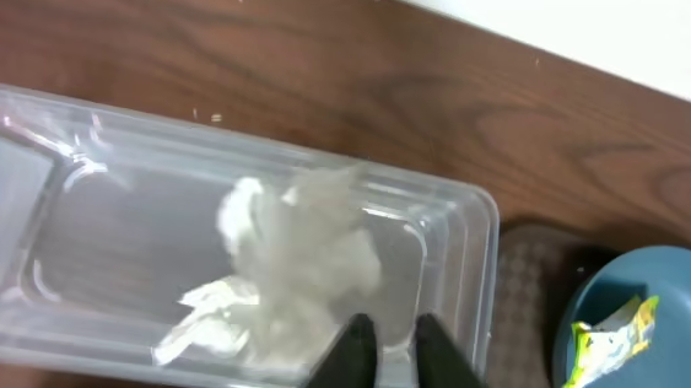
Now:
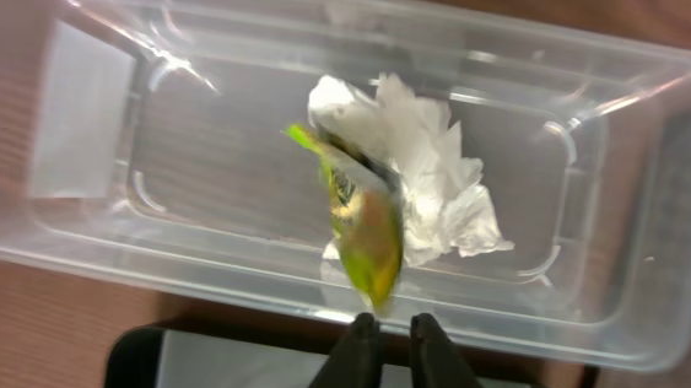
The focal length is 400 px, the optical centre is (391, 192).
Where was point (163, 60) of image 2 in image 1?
[81, 164]
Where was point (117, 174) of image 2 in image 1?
[15, 264]
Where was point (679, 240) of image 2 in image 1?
[509, 318]
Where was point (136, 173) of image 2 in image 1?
[36, 262]
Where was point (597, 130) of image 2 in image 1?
[439, 232]
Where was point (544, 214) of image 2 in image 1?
[404, 299]
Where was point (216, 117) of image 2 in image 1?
[125, 214]
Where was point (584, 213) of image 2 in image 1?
[436, 297]
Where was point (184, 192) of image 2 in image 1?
[84, 280]
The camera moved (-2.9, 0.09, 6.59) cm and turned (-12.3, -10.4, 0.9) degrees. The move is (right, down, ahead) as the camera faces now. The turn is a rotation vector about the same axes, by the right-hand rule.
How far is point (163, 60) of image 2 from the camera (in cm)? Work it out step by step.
Same point in image 1: (81, 164)
Lens distortion: small
With the camera's turn undone = (81, 164) rotated by (12.3, 10.4, -0.9) degrees = (175, 87)
Shift in y = 87 − 60 = 27 px
Pixels from centre = 87 − 192 = -105 px
Depth = (focal length × move down − pixels from centre × move ahead) / shift = (400 × 0.09 − (-105) × 6.59) / 27 = (36 − (-691.95)) / 27 = 727.95 / 27 = 27.0 cm
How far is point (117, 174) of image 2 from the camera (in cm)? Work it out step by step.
Same point in image 1: (15, 264)
Lens distortion: small
With the camera's turn undone = (15, 264) rotated by (12.3, 10.4, -0.9) degrees = (137, 178)
Shift in x = 137 − 117 = 20 px
Pixels from centre = 137 − 391 = -254 px
Depth = (focal length × move right − pixels from centre × move ahead) / shift = (400 × (-2.9) − (-254) × 6.59) / 20 = (-1160 − (-1673.86)) / 20 = 513.86 / 20 = 25.7 cm
